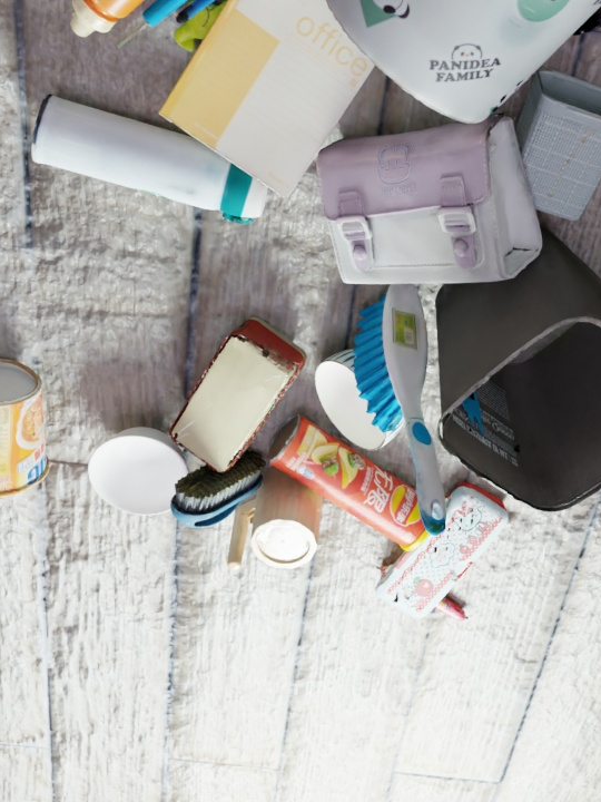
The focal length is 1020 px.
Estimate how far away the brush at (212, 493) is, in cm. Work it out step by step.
Edges: (173, 515), (265, 462)
Physical size across the line of sight ~ 12.5 cm
Size in pixels = sqrt((265 - 173)**2 + (515 - 462)**2) = 106 px
Depth = focal length * physical size / size in pixels = 1020 * 12.5 / 106 = 120.3 cm
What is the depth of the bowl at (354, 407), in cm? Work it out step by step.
Edges: (322, 361), (387, 444)
Physical size across the line of sight ~ 11.8 cm
Size in pixels = sqrt((387 - 322)**2 + (444 - 361)**2) = 105 px
Depth = focal length * physical size / size in pixels = 1020 * 11.8 / 105 = 114.6 cm
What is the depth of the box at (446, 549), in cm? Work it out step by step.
Edges: (491, 493), (398, 606)
Physical size across the line of sight ~ 18.6 cm
Size in pixels = sqrt((491 - 398)**2 + (606 - 493)**2) = 146 px
Depth = focal length * physical size / size in pixels = 1020 * 18.6 / 146 = 129.9 cm
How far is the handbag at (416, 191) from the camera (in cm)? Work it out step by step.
Edges: (321, 201), (533, 201)
Physical size across the line of sight ~ 20.3 cm
Size in pixels = 533 - 321 = 212 px
Depth = focal length * physical size / size in pixels = 1020 * 20.3 / 212 = 97.7 cm
